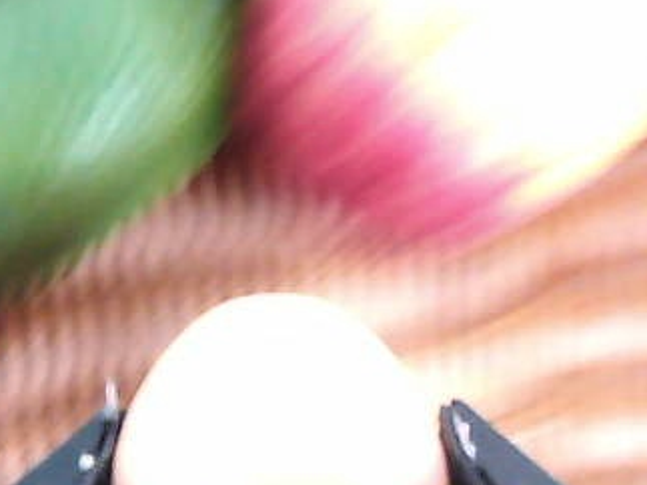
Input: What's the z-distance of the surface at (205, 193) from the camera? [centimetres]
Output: Approximately 20.5 centimetres.
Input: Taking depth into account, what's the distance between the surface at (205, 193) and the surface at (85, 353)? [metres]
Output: Approximately 0.044 metres.
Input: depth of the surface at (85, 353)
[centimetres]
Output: Approximately 19.9 centimetres.
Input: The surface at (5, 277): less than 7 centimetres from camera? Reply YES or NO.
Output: NO.
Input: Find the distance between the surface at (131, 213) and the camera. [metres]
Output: Approximately 0.176 metres.
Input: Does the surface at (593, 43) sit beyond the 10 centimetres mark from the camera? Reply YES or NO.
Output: YES.
